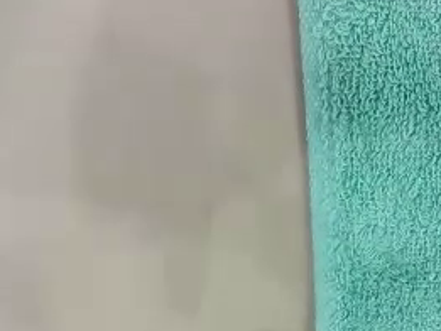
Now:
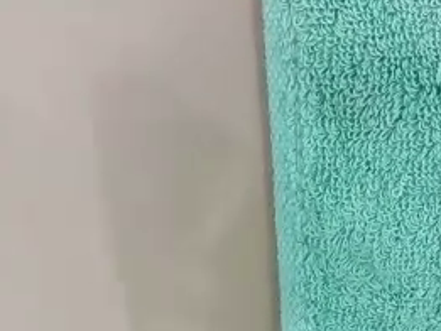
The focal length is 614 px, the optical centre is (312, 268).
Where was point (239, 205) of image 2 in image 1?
[282, 207]
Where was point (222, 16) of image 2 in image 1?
[268, 50]
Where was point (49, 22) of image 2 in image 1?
[118, 55]
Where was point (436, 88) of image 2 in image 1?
out of view
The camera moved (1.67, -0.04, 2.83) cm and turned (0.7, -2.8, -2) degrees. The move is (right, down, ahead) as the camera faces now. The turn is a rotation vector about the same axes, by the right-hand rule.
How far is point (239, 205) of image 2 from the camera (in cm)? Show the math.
Same point in image 1: (282, 207)
Lens distortion: small
With the camera's turn undone = (282, 207) rotated by (-0.7, 2.8, 2) degrees = (314, 214)
Parallax in x = 314 - 239 = 75 px
Pixels from centre = 314 - 312 = 2 px
Depth = (focal length · move right - pixels from centre · move ahead) / parallax = (614 · 1.67 - 2 · 2.83) / 75 = (1025.38 - 5.66) / 75 = 1019.72 / 75 = 13.6 cm
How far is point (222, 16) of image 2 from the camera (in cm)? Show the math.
Same point in image 1: (268, 50)
Lens distortion: too large to triangulate
Estimated depth ≈ 11.9 cm
